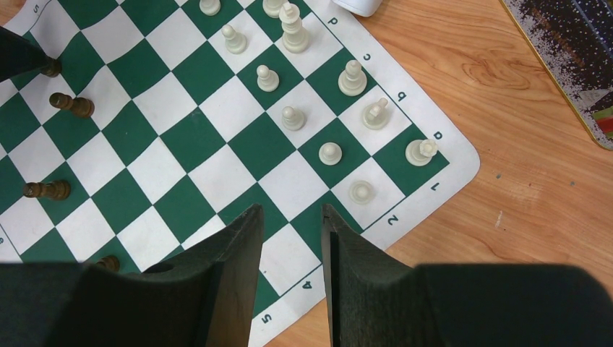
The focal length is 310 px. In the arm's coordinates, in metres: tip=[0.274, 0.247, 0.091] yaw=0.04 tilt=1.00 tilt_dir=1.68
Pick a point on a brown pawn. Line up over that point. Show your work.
Brown pawn: at (79, 105)
Spot straight below the gripper: (307, 212)
Error right in the picture ≈ -0.171 m
Error up in the picture ≈ 0.080 m
Picture right, in the arm's axes = (cos(yaw), sin(yaw)) = (cos(0.04), sin(0.04)) = (0.999, 0.040)
Picture up, in the arm's axes = (-sin(yaw), cos(yaw)) = (-0.040, 0.999)
Move = error right · picture right + error up · picture up = -0.171 · (0.999, 0.040) + 0.080 · (-0.040, 0.999) = (-0.174, 0.073) m
New position = tip + move = (0.274, 0.247) + (-0.174, 0.073) = (0.100, 0.320) m
Length of the move = √((-0.174)² + 0.073²) = 0.189 m
Lined up before the move (within 0.02 m)? 0.189 ≥ 0.02, so no
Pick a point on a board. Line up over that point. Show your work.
Board: at (183, 152)
Spot straight below the gripper: (307, 212)
Error right in the picture ≈ -0.092 m
Error up in the picture ≈ 0.045 m
Picture right, in the arm's axes = (cos(yaw), sin(yaw)) = (cos(0.04), sin(0.04)) = (0.999, 0.040)
Picture up, in the arm's axes = (-sin(yaw), cos(yaw)) = (-0.040, 0.999)
Move = error right · picture right + error up · picture up = -0.092 · (0.999, 0.040) + 0.045 · (-0.040, 0.999) = (-0.094, 0.041) m
New position = tip + move = (0.274, 0.247) + (-0.094, 0.041) = (0.180, 0.288) m
Length of the move = √((-0.094)² + 0.041²) = 0.103 m
Lined up before the move (within 0.02 m)? 0.103 ≥ 0.02, so no
